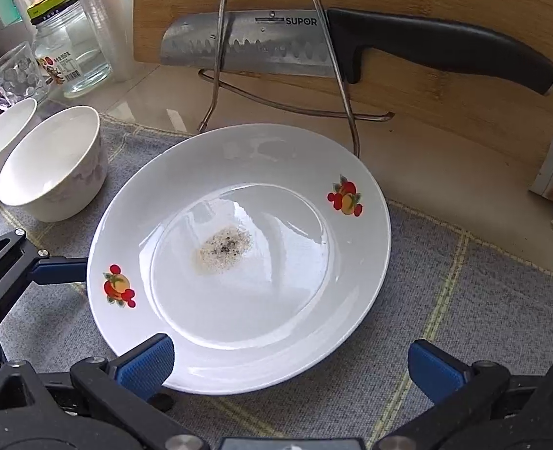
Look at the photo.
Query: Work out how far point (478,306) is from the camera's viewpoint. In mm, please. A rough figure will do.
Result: Around 183 millimetres.
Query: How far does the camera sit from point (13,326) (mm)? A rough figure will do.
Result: I'd estimate 225 millimetres.
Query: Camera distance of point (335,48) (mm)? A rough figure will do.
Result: About 200 millimetres.
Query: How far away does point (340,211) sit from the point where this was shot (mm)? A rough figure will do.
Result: It's roughly 222 millimetres from the lens.
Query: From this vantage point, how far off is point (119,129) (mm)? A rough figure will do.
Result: 338 millimetres, roughly.
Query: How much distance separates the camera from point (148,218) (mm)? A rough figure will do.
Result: Around 241 millimetres.
